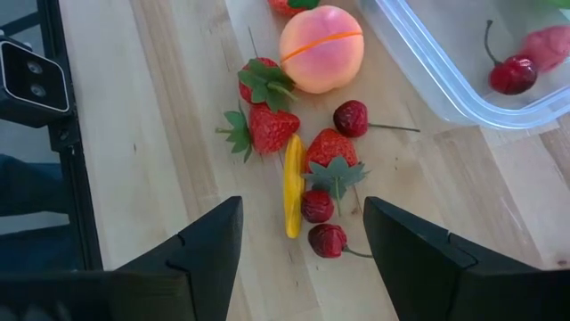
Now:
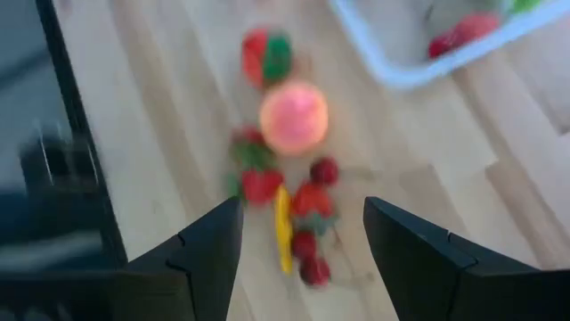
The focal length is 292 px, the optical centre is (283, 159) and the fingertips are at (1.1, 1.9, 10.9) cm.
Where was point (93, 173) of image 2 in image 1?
[64, 93]
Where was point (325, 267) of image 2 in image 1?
[340, 239]
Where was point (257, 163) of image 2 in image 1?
[271, 100]
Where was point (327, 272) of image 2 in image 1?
[342, 244]
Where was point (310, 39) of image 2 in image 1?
out of view
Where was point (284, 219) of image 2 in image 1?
[296, 172]
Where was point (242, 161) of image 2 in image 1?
[253, 91]
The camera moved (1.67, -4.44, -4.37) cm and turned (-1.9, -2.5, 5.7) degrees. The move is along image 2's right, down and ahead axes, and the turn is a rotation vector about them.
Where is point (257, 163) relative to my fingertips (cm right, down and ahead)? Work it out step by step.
Same point in image 1: (271, 100)
Lens distortion: small
With the camera's turn undone = (271, 100) rotated by (1.9, 2.5, -5.7) degrees = (277, 91)
Parallax in y = 91 − 163 = -72 px
Pixels from centre = 91 − 159 = -68 px
Depth = (focal length × move down − pixels from centre × move ahead) ÷ parallax = (292 × (-4.44) − (-68) × (-4.37)) ÷ (-72) = (-1296.48 − 297.16) ÷ (-72) = -1593.64 ÷ (-72) = 22.1 cm
Right of the camera = (x − centre x) × depth ÷ focal length = (257 − 283) × 22.1 ÷ 292 = -2.0 cm
Down from the camera = (y − centre y) × depth ÷ focal length = (163 − 159) × 22.1 ÷ 292 = 0.3 cm
From the fingertips = (right, down, depth) − fingertips = (-2.0, 0.3, 22.1) − (1.1, 1.9, 10.9) = (-3.1, -1.6, 11.2) cm
Between the fingers? no
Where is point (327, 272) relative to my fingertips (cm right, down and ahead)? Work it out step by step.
Same point in image 1: (342, 244)
Lens distortion: small
With the camera's turn undone = (342, 244) rotated by (1.9, 2.5, -5.7) degrees = (363, 228)
Parallax in y = 228 − 272 = -44 px
Pixels from centre = 228 − 159 = 69 px
Depth = (focal length × move down − pixels from centre × move ahead) ÷ parallax = (292 × (-4.44) − 69 × (-4.37)) ÷ (-44) = (-1296.48 − (-301.53)) ÷ (-44) = -994.95 ÷ (-44) = 22.6 cm
Right of the camera = (x − centre x) × depth ÷ focal length = (327 − 283) × 22.6 ÷ 292 = 3.4 cm
Down from the camera = (y − centre y) × depth ÷ focal length = (272 − 159) × 22.6 ÷ 292 = 8.7 cm
From the fingertips = (right, down, depth) − fingertips = (3.4, 8.7, 22.6) − (1.1, 1.9, 10.9) = (2.3, 6.8, 11.7) cm
Between the fingers? no
